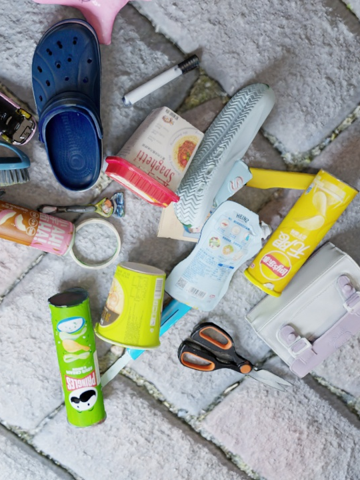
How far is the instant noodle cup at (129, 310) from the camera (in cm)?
100.1
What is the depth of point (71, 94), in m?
0.847
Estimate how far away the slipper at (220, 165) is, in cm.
93.7
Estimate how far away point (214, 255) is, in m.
0.984
